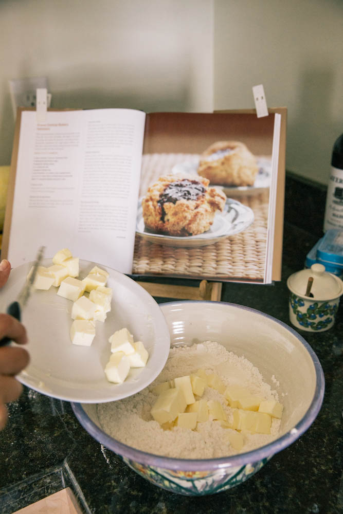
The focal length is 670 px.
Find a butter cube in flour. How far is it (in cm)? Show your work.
Pixel: (168, 405)
Edges: (155, 419), (182, 391)
Size in pixels = √((182 − 155)² + (419 − 391)²) = 39 px
Physical size ≈ 4.2 cm
Distance = focal length × physical size ÷ size in pixels = 670 × 4.2 ÷ 39 = 72.2 cm
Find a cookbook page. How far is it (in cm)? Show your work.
Pixel: (211, 196)
Edges: (200, 278), (223, 111)
Size in pixels = √((223 − 200)² + (278 − 111)²) = 169 px
Physical size ≈ 23.1 cm
Distance = focal length × physical size ÷ size in pixels = 670 × 23.1 ÷ 169 = 91.6 cm
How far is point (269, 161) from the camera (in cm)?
91.5
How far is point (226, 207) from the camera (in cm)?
93.2
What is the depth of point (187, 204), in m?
0.915
